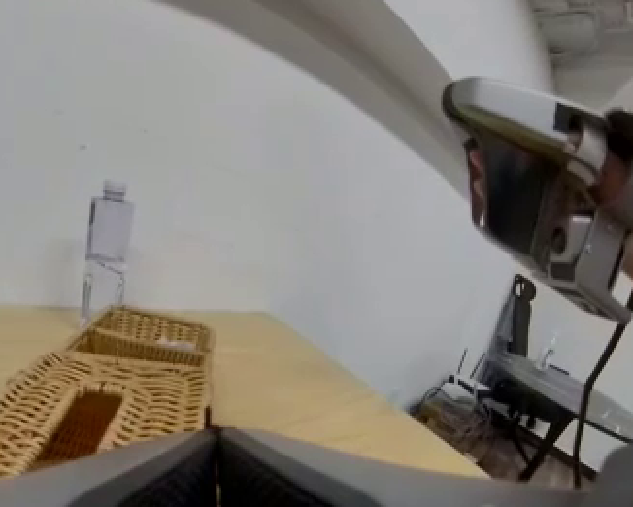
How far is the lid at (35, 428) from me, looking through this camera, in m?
About 0.095 metres.

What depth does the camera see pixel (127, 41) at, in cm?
About 36.8 centimetres.

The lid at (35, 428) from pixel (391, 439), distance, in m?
About 0.388 metres.

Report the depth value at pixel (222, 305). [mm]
About 593 millimetres.

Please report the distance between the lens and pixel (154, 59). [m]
About 0.407 metres.

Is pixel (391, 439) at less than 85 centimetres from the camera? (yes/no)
Yes.

